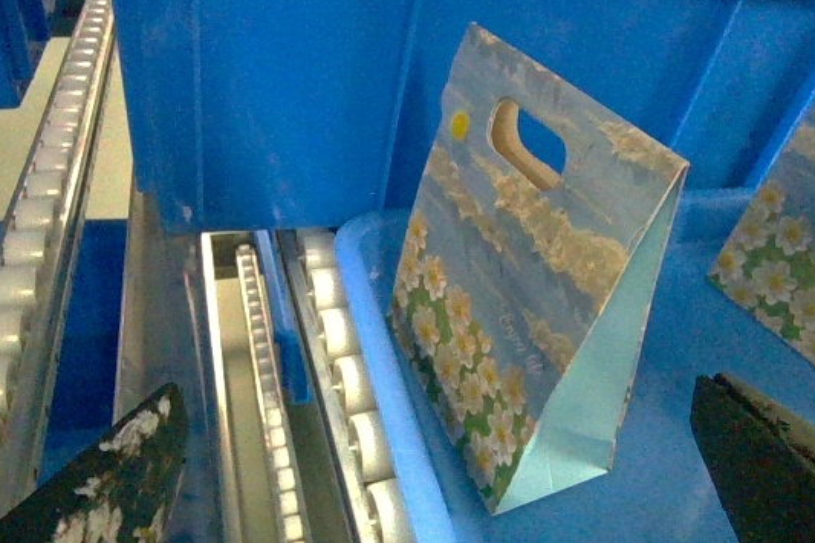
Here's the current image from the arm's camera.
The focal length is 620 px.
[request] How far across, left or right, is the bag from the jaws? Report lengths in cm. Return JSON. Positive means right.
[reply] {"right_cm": 3.8}
